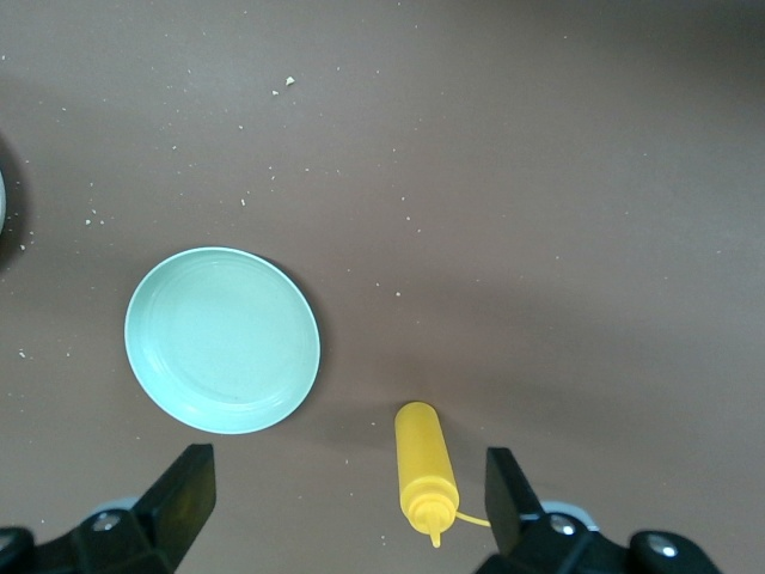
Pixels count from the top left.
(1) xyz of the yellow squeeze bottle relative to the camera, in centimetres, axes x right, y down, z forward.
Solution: (3.3, 15.2, 37.2)
